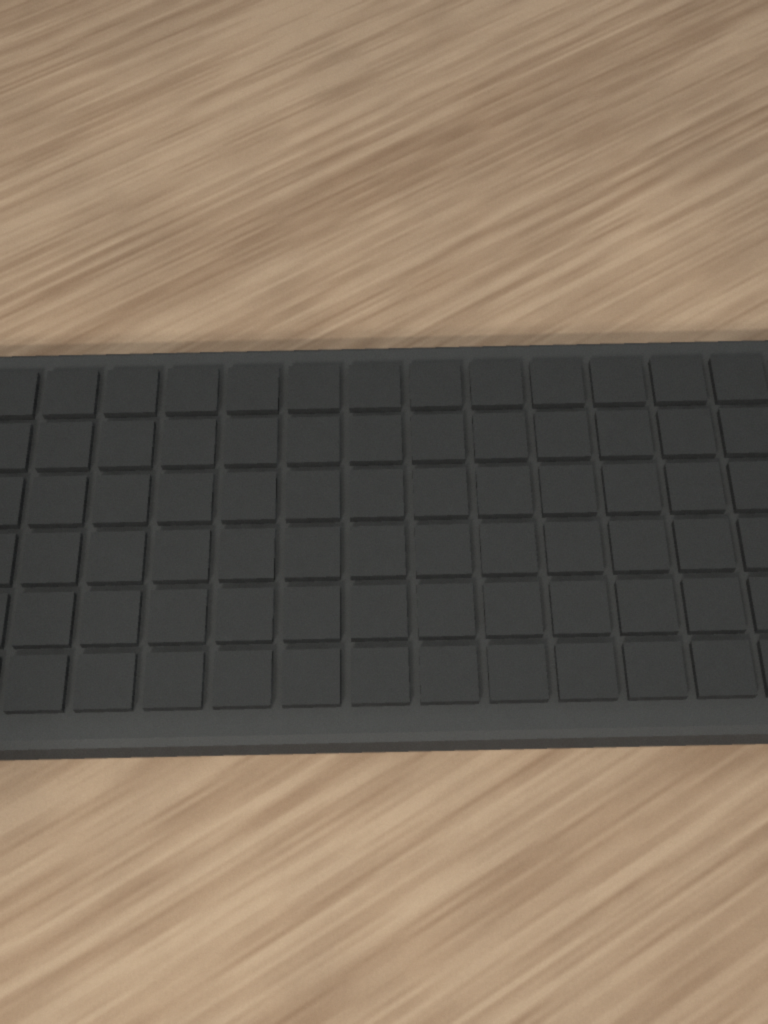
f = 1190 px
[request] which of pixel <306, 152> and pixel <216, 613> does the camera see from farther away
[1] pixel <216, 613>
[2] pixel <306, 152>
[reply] 2
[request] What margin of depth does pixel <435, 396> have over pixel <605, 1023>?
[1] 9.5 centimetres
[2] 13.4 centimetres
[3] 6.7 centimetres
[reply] 3
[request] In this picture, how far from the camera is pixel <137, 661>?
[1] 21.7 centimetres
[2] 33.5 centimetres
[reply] 2
